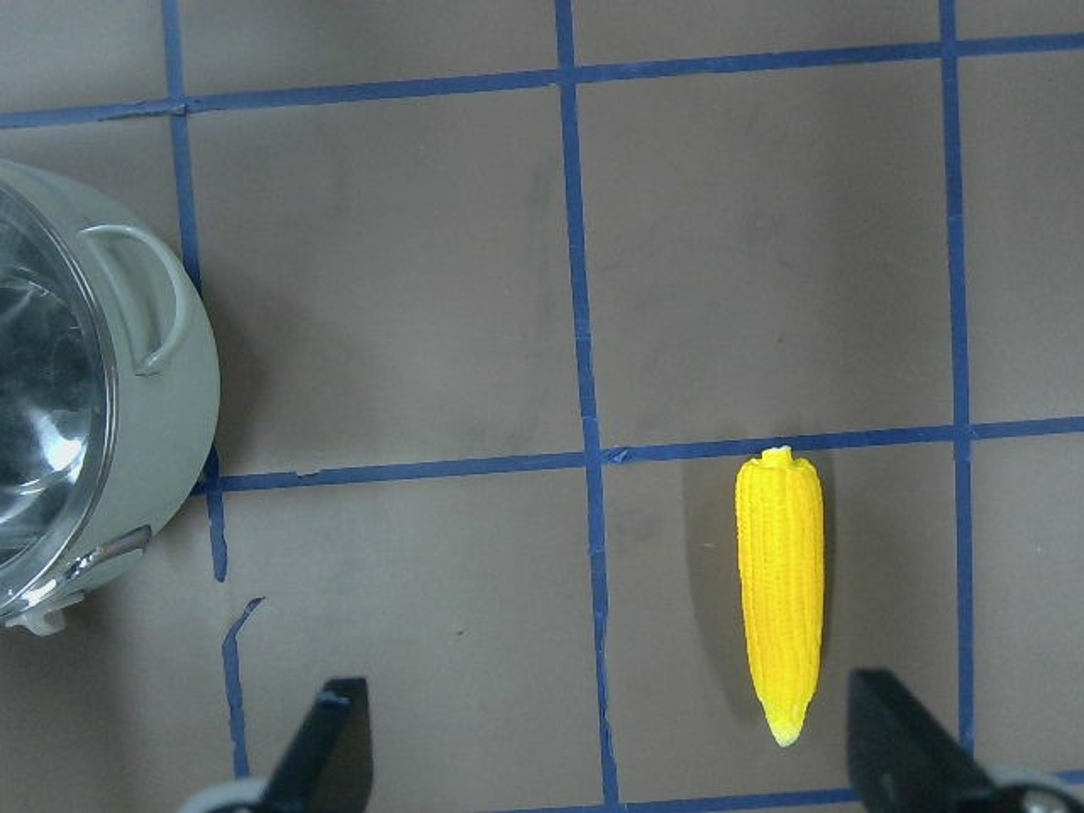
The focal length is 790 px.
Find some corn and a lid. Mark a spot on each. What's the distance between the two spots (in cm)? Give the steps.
Corn: at (776, 495), depth ≈ 46.1 cm
Lid: at (55, 381), depth ≈ 45.8 cm
Difference across the image ≈ 42.7 cm
Depth difference = 46.1 − 45.8 = 0.3 cm
Total distance = √(difference across the image² + depth difference²) = √(42.7² + 0.3²) = 42.7 cm
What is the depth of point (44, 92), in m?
0.483
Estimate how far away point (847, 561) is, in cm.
50.8
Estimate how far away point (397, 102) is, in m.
0.483
